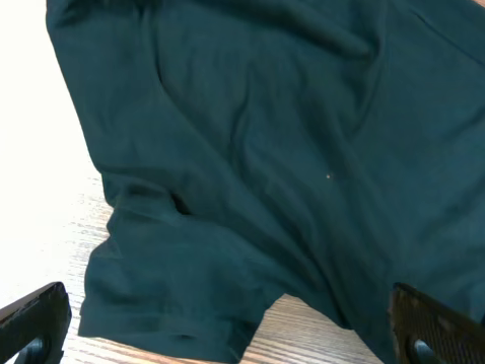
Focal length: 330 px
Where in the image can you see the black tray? not in the image
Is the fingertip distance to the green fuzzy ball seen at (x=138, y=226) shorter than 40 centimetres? not visible
Point to the sleeve, then give the depth in centimetres. (x=180, y=293), 28 centimetres
